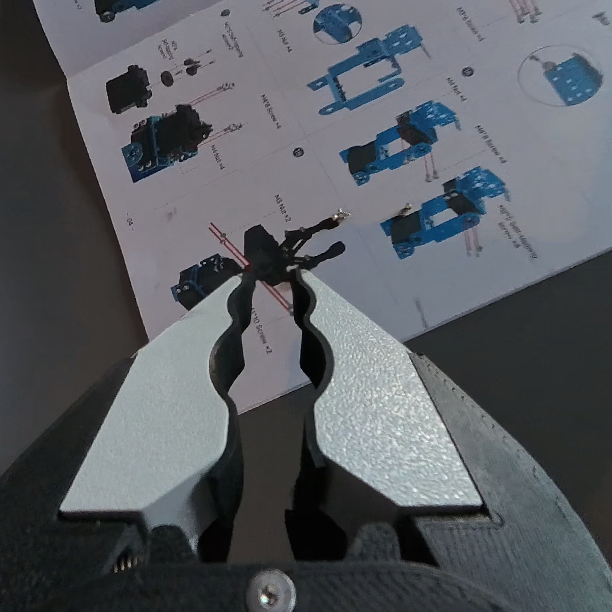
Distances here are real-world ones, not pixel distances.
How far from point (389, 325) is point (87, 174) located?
0.550 ft

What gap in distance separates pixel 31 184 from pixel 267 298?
0.144 m

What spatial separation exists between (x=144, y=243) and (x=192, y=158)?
0.048 m

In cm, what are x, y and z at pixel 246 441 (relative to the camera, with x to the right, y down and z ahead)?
(-2.4, 5.3, 15.8)

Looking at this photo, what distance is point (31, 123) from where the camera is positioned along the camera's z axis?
0.218 m

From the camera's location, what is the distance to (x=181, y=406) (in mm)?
80

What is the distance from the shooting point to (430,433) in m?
0.078

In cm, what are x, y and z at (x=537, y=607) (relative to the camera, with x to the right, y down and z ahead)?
(2.9, 3.9, 5.4)

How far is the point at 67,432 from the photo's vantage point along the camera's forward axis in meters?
0.073

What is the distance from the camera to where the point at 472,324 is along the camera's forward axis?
163 millimetres

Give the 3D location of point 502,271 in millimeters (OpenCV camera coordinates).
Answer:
(76, -13, 167)

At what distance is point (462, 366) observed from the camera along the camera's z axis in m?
0.158

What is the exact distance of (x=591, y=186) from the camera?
17.3cm

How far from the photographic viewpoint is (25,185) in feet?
0.676

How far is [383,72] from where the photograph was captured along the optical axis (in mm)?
199

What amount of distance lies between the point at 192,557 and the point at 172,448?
0.020m
